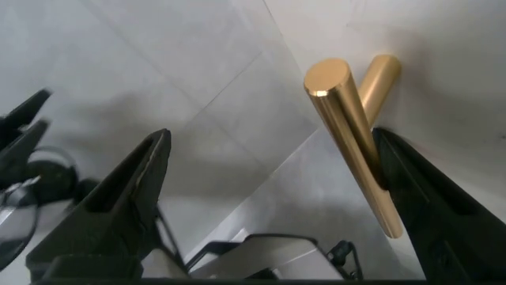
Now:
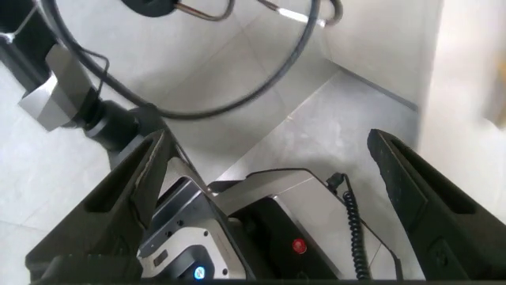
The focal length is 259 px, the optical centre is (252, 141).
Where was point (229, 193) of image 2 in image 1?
[227, 258]
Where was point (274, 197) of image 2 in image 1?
[274, 270]
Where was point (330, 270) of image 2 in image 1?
out of view
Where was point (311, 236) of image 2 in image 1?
out of view
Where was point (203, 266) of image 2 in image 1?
out of view
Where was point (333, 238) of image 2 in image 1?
out of view
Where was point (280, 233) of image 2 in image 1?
out of view
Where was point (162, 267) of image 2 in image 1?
out of view
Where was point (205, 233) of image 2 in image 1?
out of view
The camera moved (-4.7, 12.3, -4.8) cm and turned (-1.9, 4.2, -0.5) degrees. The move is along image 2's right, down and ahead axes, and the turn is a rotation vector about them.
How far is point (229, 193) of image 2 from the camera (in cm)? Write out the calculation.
Same point in image 1: (227, 258)
Lens distortion: small
Corrected for the turn = (227, 258) rotated by (1.9, -4.2, 0.5) degrees = (207, 249)
Disparity in y = 249 − 193 = 56 px
Pixels from centre = 249 − 141 = 108 px
Depth = (focal length × move down − pixels from centre × move ahead) / disparity = (259 × 12.3 − 108 × (-4.8)) / 56 = (3185.7 − (-518.4)) / 56 = 3704.1 / 56 = 66.1 cm
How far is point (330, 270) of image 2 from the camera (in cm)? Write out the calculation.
Same point in image 1: out of view, so can't triangulate
Depth by eye ≈ 48.1 cm
